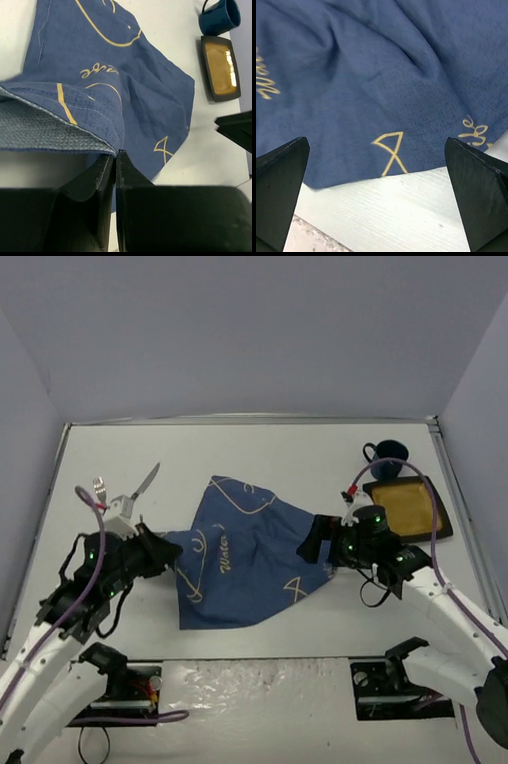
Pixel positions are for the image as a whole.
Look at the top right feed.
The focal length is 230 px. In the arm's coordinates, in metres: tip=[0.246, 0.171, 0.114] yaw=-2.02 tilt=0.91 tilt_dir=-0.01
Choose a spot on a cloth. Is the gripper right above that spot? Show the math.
Cloth: pixel (384, 69)
Spot straight below the gripper: (426, 123)
Error right in the picture ≈ -0.050 m
Error up in the picture ≈ 0.060 m
Picture right, in the arm's axes = (cos(yaw), sin(yaw)) = (cos(-2.02), sin(-2.02)) = (-0.434, -0.901)
Picture up, in the arm's axes = (-sin(yaw), cos(yaw)) = (0.901, -0.434)
Move = error right × picture right + error up × picture up = -0.050 × (-0.434, -0.901) + 0.060 × (0.901, -0.434) = (0.076, 0.019) m
Target = tip + move = (0.246, 0.171) + (0.076, 0.019) = (0.322, 0.190) m
Distance to move = √(0.076² + 0.019²) = 0.078 m
Lined up (within 0.02 m)? 0.078 ≥ 0.02, so no
